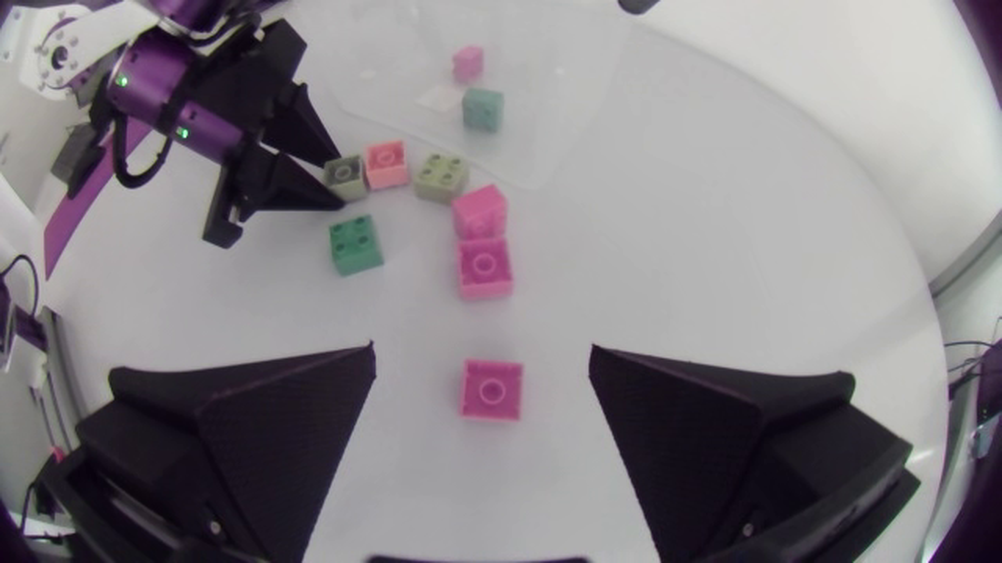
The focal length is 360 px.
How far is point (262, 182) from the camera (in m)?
0.179
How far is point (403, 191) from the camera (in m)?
0.269
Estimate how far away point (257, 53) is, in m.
0.129
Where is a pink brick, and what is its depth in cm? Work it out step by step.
Position in the image: (492, 377)
Edge pixels: (464, 387), (520, 393)
Size in pixels = √((520 - 464)² + (393 - 387)²) = 56 px
True size ≈ 2.9 cm
Depth = focal length × true size / size in pixels = 360 × 2.9 / 56 = 18.6 cm
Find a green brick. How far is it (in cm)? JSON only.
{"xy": [356, 252], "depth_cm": 21.8}
